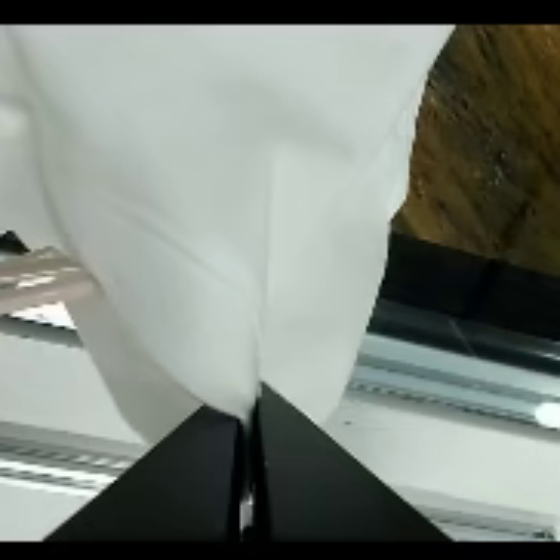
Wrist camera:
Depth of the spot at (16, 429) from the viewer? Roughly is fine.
Roughly 0.42 meters.
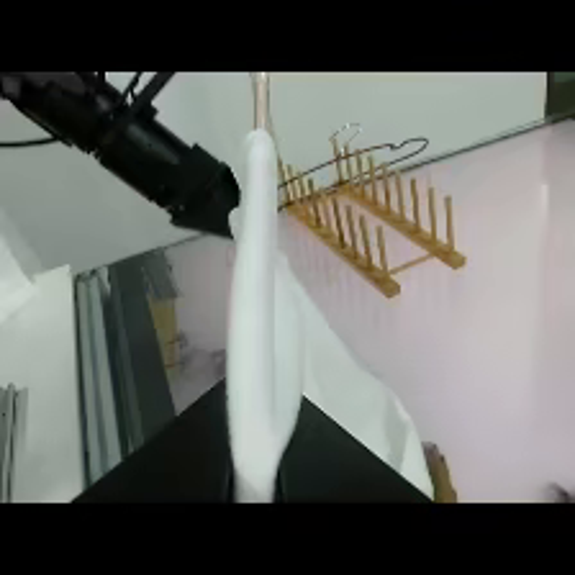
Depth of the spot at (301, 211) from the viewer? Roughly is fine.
Roughly 1.09 meters.
